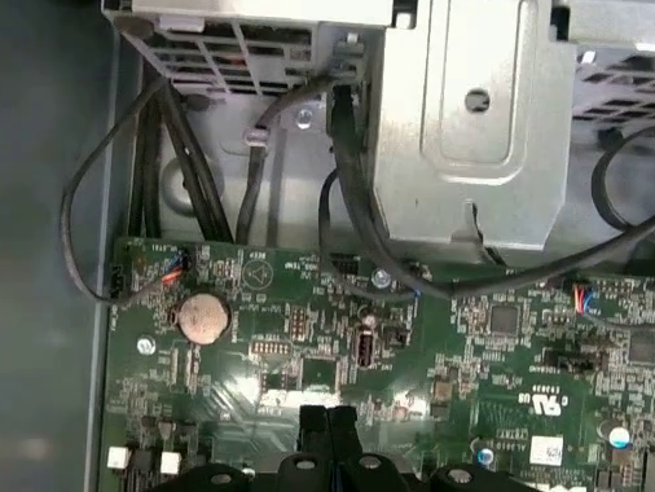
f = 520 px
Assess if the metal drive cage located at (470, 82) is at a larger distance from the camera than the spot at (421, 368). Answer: nope
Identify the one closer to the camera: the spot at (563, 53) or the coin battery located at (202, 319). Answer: That would be the spot at (563, 53).
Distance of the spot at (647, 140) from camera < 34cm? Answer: yep
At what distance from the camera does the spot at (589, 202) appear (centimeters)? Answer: 22.8cm from the camera.
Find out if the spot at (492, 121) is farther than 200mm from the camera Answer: nope
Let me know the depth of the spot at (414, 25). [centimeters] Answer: 12.8cm from the camera.
